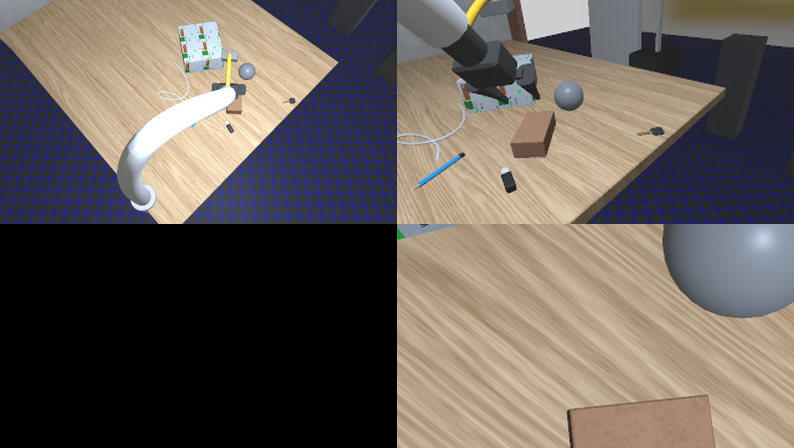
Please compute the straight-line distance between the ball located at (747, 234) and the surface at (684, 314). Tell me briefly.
It's about 70 mm.
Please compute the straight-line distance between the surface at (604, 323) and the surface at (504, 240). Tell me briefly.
It's about 65 mm.
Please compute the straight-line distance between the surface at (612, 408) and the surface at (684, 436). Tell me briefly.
It's about 32 mm.
